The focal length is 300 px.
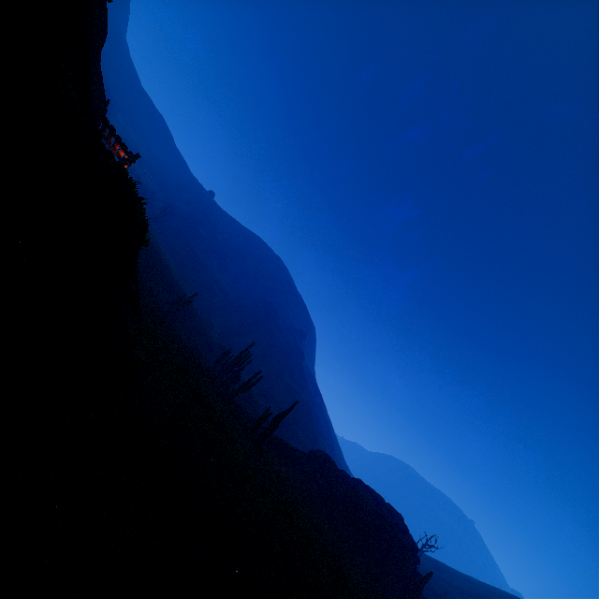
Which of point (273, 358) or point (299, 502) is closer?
point (299, 502)

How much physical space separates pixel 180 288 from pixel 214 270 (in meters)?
31.8

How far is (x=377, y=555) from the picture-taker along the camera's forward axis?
22.8m

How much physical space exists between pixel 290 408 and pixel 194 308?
37.0m

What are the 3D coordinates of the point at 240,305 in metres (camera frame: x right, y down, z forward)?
(-15.23, 1.56, 76.75)

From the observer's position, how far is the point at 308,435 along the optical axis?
203ft

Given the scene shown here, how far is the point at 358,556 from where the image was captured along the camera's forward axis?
73.1 ft

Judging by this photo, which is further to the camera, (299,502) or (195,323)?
(195,323)

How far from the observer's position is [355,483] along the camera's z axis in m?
28.5

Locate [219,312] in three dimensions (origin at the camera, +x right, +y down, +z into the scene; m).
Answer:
(-18.12, 2.86, 67.81)

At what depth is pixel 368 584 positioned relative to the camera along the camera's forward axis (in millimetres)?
16562

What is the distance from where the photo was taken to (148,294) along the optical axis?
94.1ft

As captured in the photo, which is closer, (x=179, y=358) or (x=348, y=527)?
(x=179, y=358)

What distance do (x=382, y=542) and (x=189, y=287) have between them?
175ft

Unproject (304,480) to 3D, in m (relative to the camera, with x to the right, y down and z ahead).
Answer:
(0.46, 16.23, 26.84)

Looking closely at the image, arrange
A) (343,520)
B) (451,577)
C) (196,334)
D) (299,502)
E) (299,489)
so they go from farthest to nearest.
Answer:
1. (451,577)
2. (196,334)
3. (343,520)
4. (299,489)
5. (299,502)

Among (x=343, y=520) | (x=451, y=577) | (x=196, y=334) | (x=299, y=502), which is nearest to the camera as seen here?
(x=299, y=502)

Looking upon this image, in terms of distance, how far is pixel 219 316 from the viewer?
2628 inches

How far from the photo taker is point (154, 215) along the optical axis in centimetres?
7275

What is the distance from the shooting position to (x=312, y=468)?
29062 millimetres

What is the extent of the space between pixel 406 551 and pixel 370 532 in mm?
3920

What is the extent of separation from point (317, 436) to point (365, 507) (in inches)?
1708

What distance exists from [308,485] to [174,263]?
52.8 meters
